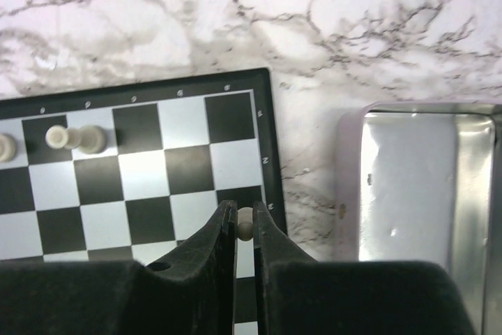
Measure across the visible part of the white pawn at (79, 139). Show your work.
Actual size ≈ 3.8 cm
Opposite edges: (45, 139), (105, 140)
Apparent size = √((105 - 45)² + (140 - 139)²) = 60 px
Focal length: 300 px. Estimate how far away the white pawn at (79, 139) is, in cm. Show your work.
Depth = focal length × actual size / apparent size = 300 × 3.8 / 60 = 19.0 cm
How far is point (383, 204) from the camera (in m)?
0.223
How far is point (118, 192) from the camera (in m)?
0.208
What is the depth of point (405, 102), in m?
0.183
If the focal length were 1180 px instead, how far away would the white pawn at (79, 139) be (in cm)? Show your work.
Depth = focal length × actual size / apparent size = 1180 × 3.8 / 60 = 74.7 cm
